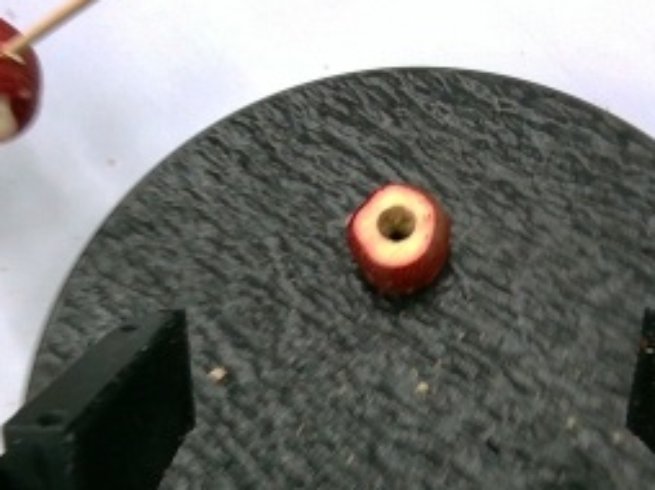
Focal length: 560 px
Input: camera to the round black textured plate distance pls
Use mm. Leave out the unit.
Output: 151
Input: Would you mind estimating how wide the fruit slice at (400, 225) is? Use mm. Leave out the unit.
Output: 29
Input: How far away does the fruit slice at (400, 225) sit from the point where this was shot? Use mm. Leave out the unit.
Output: 162
